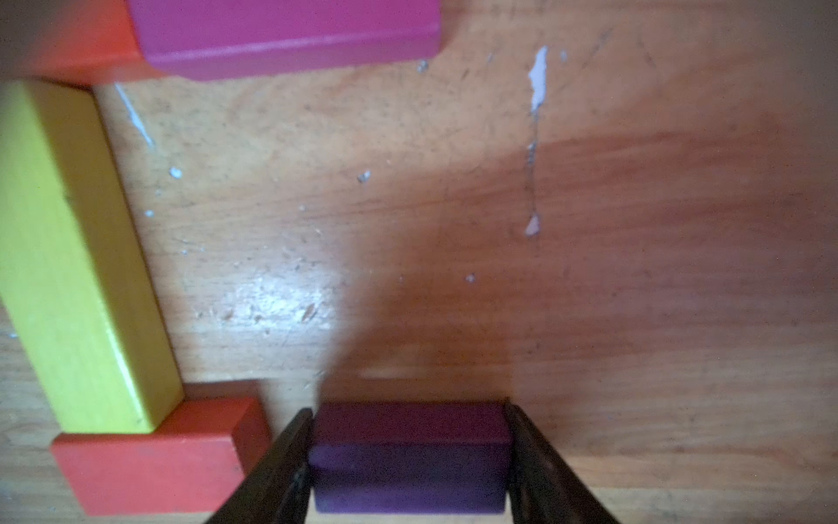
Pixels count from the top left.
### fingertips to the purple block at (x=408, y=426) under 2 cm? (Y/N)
Y

